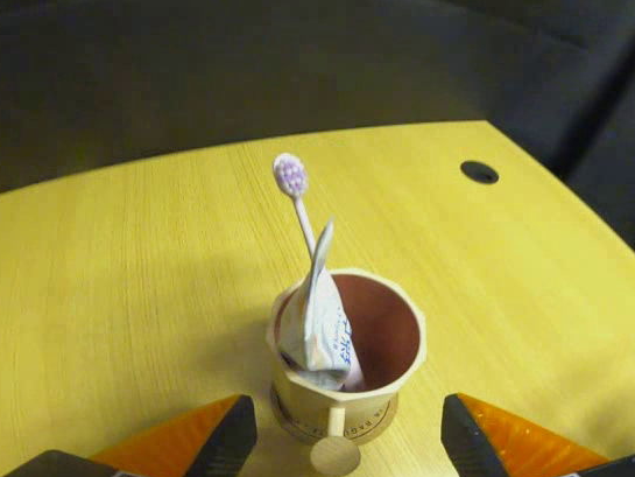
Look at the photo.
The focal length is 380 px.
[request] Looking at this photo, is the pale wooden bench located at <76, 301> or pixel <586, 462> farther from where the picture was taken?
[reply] The pale wooden bench located at <76, 301> is further away.
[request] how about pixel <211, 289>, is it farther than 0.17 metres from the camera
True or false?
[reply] true
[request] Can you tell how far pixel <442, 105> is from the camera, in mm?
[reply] Approximately 468 millimetres.
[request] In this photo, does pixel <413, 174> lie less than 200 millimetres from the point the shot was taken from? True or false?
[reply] false
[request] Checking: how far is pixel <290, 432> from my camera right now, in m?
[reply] That's 0.228 metres.
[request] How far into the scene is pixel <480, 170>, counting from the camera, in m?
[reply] It's roughly 0.470 metres from the lens.
